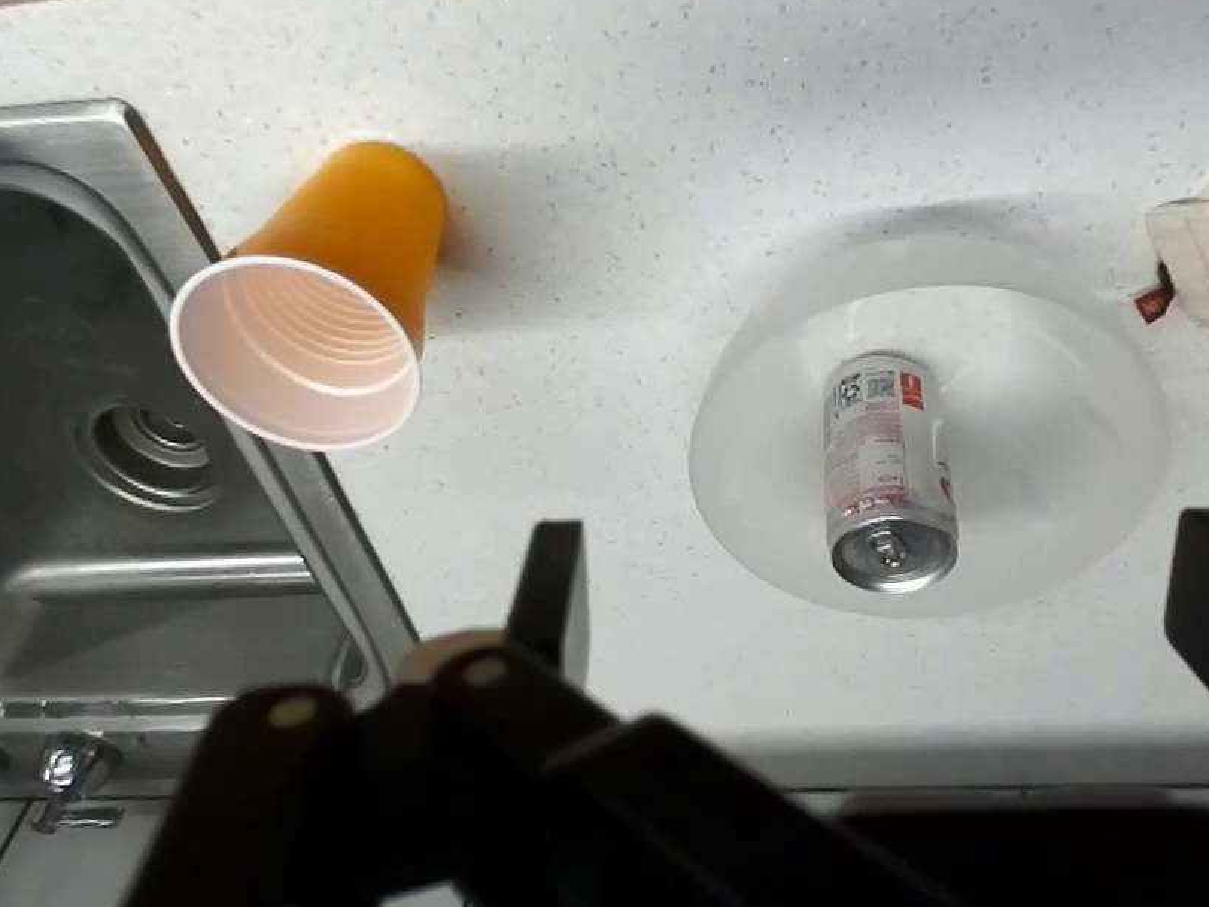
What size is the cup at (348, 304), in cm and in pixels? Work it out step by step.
Actual size: about 11.9 cm
Opposite edges: (223, 414), (441, 224)
Size in pixels = sqrt((441 - 223)^2 + (414 - 224)^2) = 289 px
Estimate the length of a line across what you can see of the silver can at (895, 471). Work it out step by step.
Actual size: about 5.2 cm
Opposite edges: (826, 473), (947, 470)
Size in pixels = sqrt((947 - 826)^2 + (473 - 470)^2) = 121 px
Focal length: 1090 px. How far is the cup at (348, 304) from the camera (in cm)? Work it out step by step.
Distance = focal length * actual size / size in pixels = 1090 * 11.9 / 289 = 44.9 cm
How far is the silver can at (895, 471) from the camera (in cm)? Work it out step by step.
Distance = focal length * actual size / size in pixels = 1090 * 5.2 / 121 = 46.8 cm
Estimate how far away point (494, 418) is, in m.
0.58
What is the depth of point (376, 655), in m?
0.73
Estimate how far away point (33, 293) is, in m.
0.70
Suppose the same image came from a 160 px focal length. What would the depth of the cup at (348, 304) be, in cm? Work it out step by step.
Distance = focal length * actual size / size in pixels = 160 * 11.9 / 289 = 6.6 cm
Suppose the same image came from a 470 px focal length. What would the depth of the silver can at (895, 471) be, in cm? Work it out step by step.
Distance = focal length * actual size / size in pixels = 470 * 5.2 / 121 = 20.2 cm
